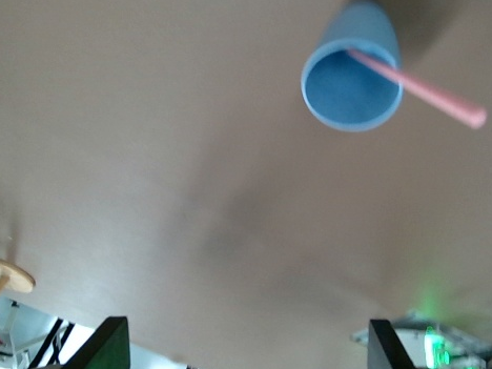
- lateral gap to the pink chopstick at 418,86 (inches; count right as positive): 4.1
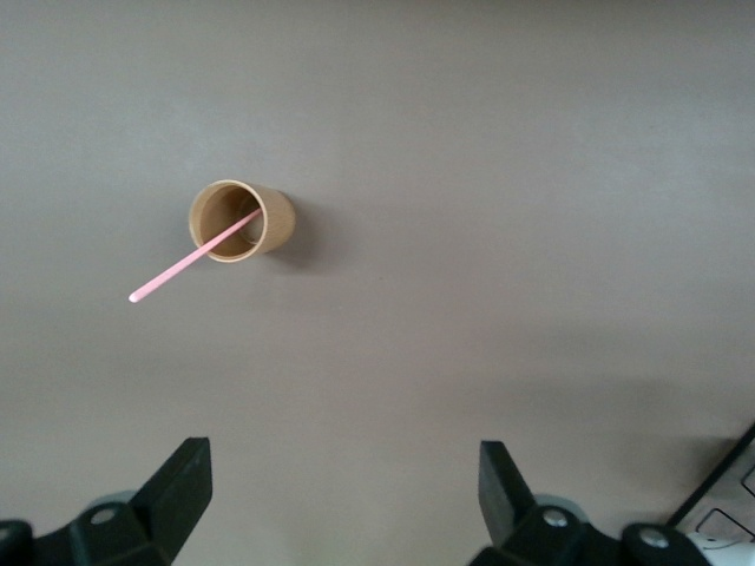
- lateral gap to the chopstick at 172,271 (inches; positive means right): -7.2
